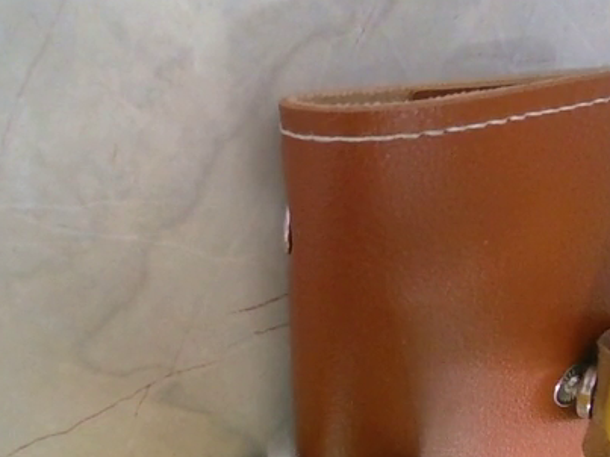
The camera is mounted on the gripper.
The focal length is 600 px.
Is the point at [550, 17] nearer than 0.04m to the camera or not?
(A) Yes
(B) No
(B)
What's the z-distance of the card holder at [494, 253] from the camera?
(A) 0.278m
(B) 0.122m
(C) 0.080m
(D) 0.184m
(C)
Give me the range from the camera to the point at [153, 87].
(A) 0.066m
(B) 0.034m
(A)
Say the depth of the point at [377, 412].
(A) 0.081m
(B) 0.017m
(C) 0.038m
(A)
